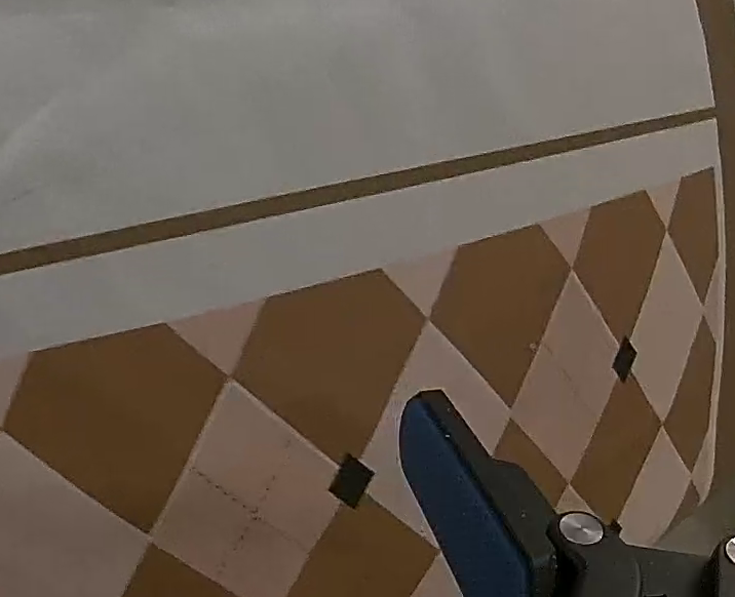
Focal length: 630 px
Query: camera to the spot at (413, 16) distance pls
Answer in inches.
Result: The camera is separated from the spot at (413, 16) by 6.5 in.
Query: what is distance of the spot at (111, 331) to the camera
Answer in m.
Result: The spot at (111, 331) lies at roughly 0.141 m from the camera.
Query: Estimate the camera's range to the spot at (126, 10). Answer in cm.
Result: The distance between the lens and the spot at (126, 10) is 12.9 cm.
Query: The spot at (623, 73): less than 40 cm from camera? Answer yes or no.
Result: Yes
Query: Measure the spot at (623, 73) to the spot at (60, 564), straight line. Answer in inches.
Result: The straight-line distance between the spot at (623, 73) and the spot at (60, 564) is 9.5 in.
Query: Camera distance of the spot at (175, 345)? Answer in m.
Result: From the lens, the spot at (175, 345) is about 0.149 m away.
